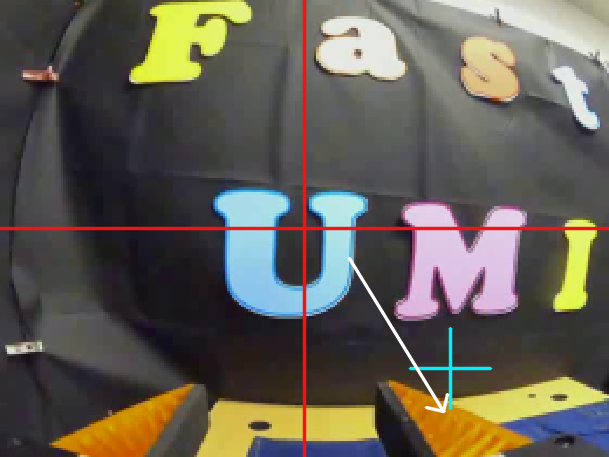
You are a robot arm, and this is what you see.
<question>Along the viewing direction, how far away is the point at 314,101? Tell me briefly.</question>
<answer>The point at 314,101 sits about 744 mm away.</answer>
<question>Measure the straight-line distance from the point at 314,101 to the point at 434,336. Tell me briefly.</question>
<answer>Straight line: 680 mm.</answer>
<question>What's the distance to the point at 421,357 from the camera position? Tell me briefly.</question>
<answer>Approximately 755 mm.</answer>
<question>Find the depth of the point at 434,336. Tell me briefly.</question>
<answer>Maybe 755 mm.</answer>
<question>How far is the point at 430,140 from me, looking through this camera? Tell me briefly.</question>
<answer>About 751 mm.</answer>
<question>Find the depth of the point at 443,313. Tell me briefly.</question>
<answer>Somewhere near 756 mm.</answer>
